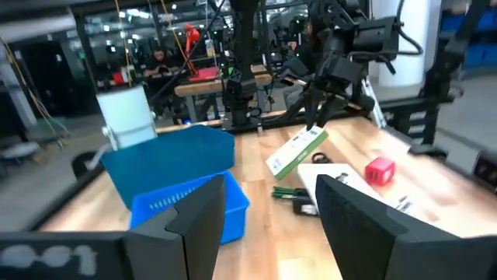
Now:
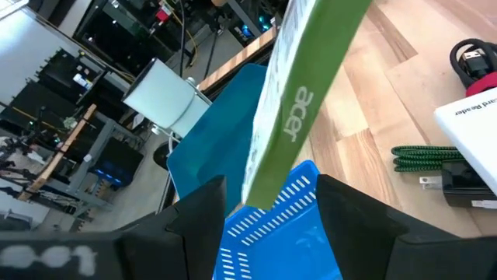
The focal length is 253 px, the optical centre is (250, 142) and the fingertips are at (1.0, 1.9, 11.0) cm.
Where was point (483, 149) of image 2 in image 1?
[311, 182]
